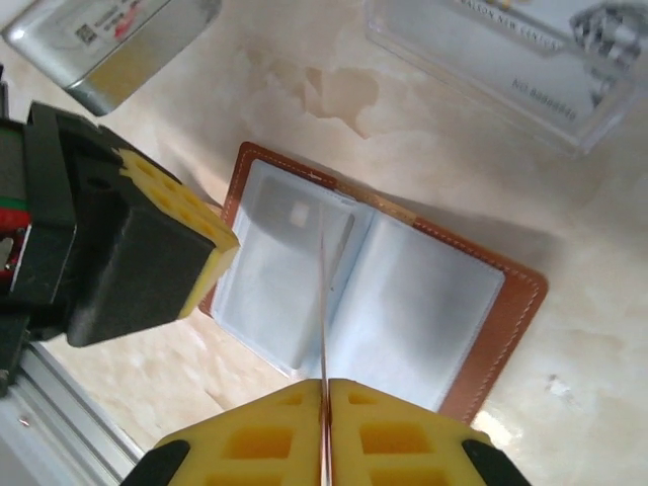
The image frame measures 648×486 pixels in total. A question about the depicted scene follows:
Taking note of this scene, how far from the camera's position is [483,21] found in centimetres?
14.8

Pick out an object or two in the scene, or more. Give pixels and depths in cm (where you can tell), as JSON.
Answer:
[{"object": "clear plastic slotted tray", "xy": [506, 61]}, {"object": "aluminium rail", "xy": [61, 406], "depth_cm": 32.1}, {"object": "grey flat case", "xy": [112, 42], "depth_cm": 9.1}, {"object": "open card holder", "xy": [425, 305], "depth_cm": 16.8}, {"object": "thin credit card", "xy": [324, 294], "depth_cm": 18.7}]

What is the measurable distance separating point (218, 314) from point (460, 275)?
13.3 centimetres

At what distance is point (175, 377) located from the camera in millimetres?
261

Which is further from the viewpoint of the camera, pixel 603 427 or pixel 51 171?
pixel 603 427

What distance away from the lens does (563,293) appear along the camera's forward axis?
0.158 m

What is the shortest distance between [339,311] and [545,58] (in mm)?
128

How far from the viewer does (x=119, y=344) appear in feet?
0.923

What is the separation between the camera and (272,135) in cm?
20.6

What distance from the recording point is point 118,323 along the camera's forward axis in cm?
13.7

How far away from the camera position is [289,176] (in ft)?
0.633

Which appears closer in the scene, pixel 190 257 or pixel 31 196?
pixel 31 196

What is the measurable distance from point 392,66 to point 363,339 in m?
0.123

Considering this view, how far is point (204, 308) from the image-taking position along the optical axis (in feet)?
0.776

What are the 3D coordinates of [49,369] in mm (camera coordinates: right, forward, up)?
(-227, 326, -101)

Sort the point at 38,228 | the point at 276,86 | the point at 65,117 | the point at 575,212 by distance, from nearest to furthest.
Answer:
the point at 38,228, the point at 65,117, the point at 575,212, the point at 276,86

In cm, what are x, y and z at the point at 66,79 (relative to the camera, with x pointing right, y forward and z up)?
(-5.9, 9.0, 3.8)

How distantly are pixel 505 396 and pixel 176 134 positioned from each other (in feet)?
0.724
